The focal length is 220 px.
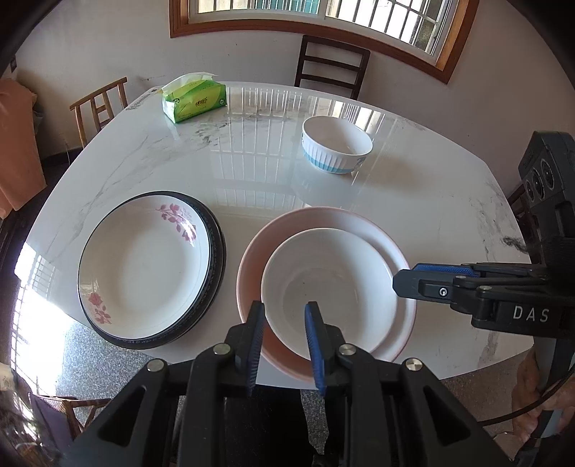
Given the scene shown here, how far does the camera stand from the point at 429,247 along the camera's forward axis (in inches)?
11.49

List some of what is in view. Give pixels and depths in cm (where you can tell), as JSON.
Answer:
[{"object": "floral plate", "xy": [143, 266], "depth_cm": 21.7}, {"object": "pink bowl", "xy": [363, 219], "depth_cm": 19.6}, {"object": "marble table", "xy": [424, 200], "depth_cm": 34.5}, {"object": "white bowl", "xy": [334, 280], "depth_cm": 20.2}, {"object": "dark-rimmed plate", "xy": [215, 251], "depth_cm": 21.6}, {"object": "ribbed bowl", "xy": [336, 149]}]

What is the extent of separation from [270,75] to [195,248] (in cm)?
111.0

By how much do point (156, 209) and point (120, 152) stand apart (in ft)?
0.821

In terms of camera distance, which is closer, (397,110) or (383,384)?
(383,384)

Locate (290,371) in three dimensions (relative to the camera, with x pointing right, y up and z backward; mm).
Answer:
(5, -81, -128)

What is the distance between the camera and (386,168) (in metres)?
0.373

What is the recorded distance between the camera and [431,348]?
21.5 centimetres

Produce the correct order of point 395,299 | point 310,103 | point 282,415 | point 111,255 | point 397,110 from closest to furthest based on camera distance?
1. point 395,299
2. point 111,255
3. point 282,415
4. point 310,103
5. point 397,110

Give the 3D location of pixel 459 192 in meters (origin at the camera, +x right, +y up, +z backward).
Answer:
(0.421, 0.134, -0.390)

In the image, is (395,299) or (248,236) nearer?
(395,299)

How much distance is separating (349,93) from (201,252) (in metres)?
1.186

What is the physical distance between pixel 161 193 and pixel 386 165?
15.53 inches

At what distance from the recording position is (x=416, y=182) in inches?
14.49

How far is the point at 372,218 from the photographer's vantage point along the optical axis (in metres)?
0.302

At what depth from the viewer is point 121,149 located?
335 mm

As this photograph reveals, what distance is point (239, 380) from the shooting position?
6.4cm

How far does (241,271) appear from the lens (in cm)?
16.1
